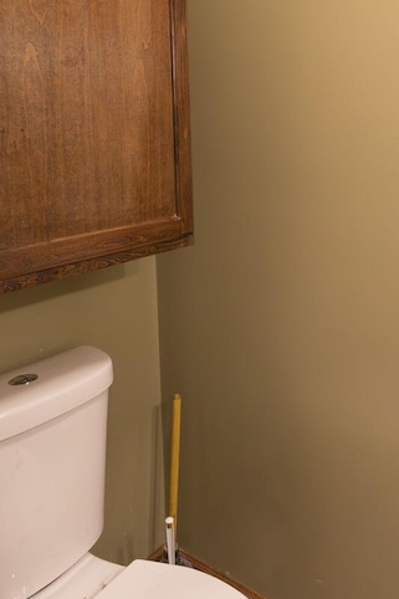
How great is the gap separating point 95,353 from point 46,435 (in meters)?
0.23

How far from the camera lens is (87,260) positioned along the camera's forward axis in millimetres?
1136

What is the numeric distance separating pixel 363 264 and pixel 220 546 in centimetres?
96

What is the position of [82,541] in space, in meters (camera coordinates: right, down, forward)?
(-0.24, 0.50, 1.40)

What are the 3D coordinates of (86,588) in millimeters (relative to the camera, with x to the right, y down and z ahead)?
(-221, 574, 1361)

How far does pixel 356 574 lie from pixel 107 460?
26.9 inches

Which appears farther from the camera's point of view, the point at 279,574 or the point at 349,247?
the point at 279,574

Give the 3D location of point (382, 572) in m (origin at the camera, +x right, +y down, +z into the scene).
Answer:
(0.43, 0.61, 1.44)

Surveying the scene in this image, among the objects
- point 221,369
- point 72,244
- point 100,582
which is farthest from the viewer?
point 221,369

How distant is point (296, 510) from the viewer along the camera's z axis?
1.56 meters

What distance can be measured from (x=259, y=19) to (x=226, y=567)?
1.48 m

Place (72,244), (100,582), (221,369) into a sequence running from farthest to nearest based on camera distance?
(221,369), (100,582), (72,244)

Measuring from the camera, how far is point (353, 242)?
1.28 m

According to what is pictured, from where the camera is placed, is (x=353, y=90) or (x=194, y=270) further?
(x=194, y=270)

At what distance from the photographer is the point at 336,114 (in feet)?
4.02

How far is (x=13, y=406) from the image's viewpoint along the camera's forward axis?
1.20 m

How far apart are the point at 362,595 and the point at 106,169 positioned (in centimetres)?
116

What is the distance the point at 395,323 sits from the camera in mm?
1255

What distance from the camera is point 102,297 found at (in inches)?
62.1

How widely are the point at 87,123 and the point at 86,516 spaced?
2.76ft

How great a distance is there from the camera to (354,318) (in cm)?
132

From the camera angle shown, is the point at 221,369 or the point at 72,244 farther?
the point at 221,369

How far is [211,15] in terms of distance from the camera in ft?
4.52
